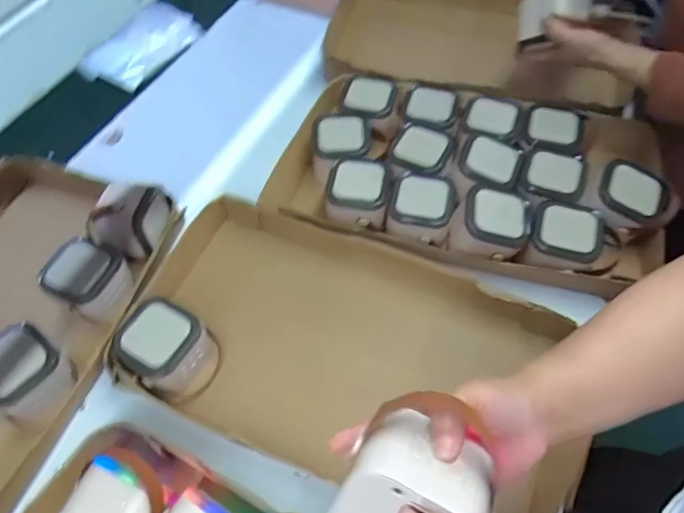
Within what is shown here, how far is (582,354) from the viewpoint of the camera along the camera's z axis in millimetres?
377

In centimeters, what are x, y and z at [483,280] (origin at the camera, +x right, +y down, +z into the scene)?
(20.5, 3.5, 75.9)

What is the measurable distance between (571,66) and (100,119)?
0.86 meters

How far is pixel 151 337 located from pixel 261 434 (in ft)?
0.60

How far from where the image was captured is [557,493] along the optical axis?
1.646 ft

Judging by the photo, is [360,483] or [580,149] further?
[580,149]

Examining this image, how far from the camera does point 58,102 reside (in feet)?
3.28

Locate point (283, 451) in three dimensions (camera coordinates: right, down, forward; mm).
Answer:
(-73, 245, 660)

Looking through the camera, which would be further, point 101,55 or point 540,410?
point 101,55

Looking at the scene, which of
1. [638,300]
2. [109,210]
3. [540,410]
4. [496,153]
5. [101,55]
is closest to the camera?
[540,410]

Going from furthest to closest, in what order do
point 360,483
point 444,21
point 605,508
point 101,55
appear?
point 444,21, point 101,55, point 605,508, point 360,483

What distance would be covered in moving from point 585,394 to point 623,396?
3.1 cm

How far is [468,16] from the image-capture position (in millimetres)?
1024

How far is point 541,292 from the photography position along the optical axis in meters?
0.73

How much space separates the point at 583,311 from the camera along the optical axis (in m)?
0.71

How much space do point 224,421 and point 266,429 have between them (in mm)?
53

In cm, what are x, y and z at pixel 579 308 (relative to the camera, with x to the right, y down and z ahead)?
(32.2, 7.1, 71.5)

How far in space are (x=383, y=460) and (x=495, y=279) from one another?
1.619 ft

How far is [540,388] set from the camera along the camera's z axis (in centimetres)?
35.9

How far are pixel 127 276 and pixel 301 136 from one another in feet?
1.04

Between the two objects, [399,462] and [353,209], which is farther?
[353,209]

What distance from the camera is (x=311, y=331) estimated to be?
700 millimetres

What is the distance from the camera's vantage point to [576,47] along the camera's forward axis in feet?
2.38
